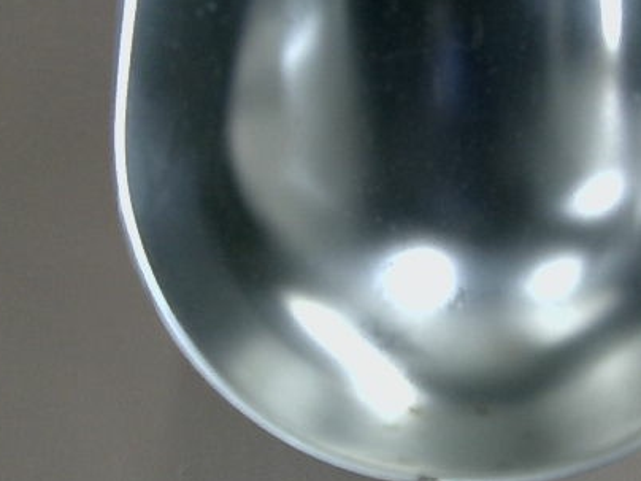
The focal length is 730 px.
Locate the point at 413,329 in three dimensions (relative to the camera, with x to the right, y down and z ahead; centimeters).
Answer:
(1.2, 1.1, 9.4)

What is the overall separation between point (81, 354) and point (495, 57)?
25.0 centimetres

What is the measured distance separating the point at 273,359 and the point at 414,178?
0.030 metres

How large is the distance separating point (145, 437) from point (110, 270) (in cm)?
7.1

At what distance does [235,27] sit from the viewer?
10.3 centimetres

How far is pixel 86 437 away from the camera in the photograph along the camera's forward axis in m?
0.313

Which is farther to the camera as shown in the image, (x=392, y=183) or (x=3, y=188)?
(x=3, y=188)

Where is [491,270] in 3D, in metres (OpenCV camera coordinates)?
(0.023, 0.004, 0.096)

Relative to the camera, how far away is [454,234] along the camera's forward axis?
9.7 centimetres

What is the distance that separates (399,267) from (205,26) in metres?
0.043

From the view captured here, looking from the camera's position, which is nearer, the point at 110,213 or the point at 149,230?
the point at 149,230

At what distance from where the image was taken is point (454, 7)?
0.100 meters

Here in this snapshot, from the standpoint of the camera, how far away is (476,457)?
0.082 m

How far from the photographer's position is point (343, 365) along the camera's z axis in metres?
0.091

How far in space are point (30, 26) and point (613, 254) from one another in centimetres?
25.3

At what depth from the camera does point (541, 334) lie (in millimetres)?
92

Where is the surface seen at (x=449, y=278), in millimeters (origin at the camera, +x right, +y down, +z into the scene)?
(17, 5, 96)

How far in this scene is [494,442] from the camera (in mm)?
83

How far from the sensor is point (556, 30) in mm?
98

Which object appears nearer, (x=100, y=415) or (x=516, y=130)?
(x=516, y=130)

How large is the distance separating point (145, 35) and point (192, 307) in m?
0.038
